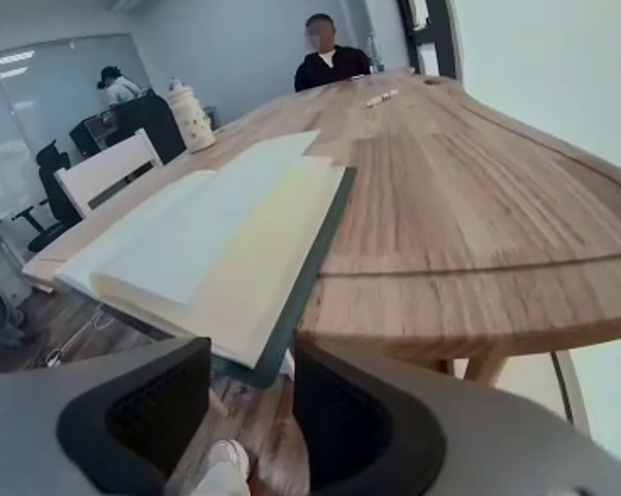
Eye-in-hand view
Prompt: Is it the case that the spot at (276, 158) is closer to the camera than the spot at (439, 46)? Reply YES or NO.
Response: YES

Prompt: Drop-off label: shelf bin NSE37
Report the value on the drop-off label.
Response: The drop-off label's value is NSE37.

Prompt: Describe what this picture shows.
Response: A gripper is at the edge of a wooden table with an open book on it, while one person sits at the far end and another in a cap is in the background of an office-like room.

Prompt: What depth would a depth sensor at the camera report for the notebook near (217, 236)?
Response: 16.0 centimetres

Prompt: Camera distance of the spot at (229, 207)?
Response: 18.5 centimetres

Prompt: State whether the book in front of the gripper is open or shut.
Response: Open.

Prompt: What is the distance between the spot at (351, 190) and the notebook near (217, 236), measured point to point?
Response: 12.0 centimetres

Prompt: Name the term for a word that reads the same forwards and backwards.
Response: A word that reads the same in both directions is called a palindrome.

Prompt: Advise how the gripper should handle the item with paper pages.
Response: Grip it firmly by the cover and keep it level so the loose pages don't bend or slip.

